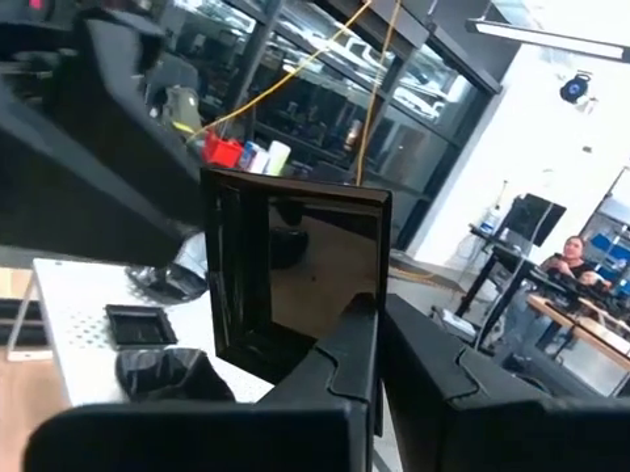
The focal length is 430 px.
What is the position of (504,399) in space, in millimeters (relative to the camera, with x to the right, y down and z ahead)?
(25, 22, 55)

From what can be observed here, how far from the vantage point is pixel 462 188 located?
508.1 centimetres

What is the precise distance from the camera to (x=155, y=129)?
0.147 metres

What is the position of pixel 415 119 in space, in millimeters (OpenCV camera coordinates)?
(1125, -1292, 4667)

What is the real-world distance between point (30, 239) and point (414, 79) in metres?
4.788

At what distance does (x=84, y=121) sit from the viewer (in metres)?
0.147

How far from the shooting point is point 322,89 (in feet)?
12.922

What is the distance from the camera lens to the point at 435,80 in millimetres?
4576

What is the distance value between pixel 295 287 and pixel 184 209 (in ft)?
0.161

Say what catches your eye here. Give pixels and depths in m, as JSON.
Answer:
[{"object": "glossy black square mini plate", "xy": [295, 273], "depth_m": 0.130}]

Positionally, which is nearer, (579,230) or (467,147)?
(579,230)

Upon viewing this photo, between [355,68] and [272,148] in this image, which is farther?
[355,68]

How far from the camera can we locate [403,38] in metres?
3.968

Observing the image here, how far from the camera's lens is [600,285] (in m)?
2.728

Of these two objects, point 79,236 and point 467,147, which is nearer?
point 79,236

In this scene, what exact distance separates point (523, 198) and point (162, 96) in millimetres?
2873

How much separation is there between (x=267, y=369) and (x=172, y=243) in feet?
0.156

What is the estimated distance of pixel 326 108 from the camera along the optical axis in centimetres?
401.0
